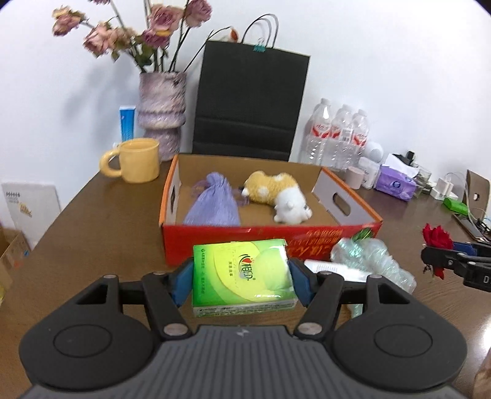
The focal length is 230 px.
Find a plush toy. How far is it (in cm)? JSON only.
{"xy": [280, 191], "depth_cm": 41.8}
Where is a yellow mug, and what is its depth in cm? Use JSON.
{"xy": [138, 154], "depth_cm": 43.1}
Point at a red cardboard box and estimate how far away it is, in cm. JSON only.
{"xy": [340, 214], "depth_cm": 43.0}
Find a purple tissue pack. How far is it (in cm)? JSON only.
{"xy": [394, 183], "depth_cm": 59.8}
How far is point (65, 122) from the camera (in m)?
0.570
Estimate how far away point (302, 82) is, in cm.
48.1
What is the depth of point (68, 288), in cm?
21.5
